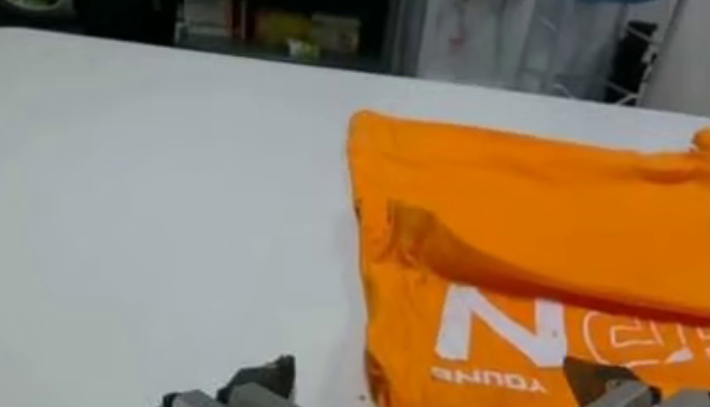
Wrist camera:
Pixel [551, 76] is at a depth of 2.03 m.
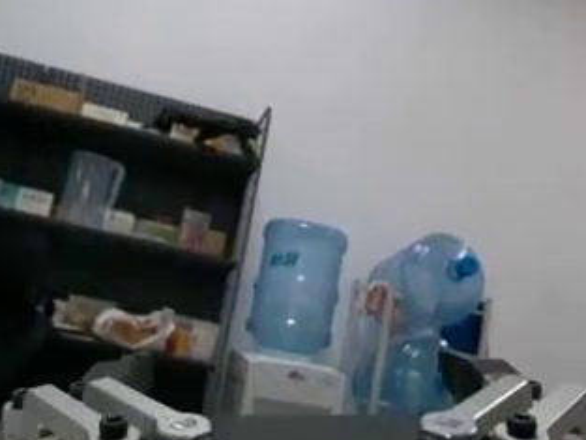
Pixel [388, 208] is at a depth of 2.28 m.
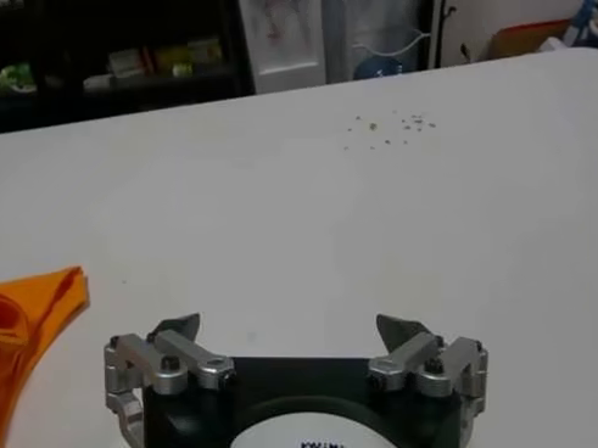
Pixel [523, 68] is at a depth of 0.57 m.
